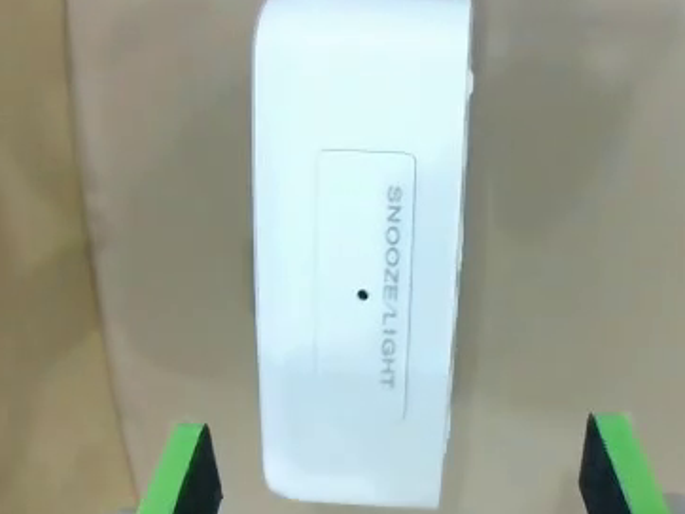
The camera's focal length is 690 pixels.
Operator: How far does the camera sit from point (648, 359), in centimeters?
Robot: The depth is 21.7 cm.
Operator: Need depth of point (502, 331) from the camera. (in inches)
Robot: Estimated at 8.9 in.
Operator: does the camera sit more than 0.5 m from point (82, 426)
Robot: No.
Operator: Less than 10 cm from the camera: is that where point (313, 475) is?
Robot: No.
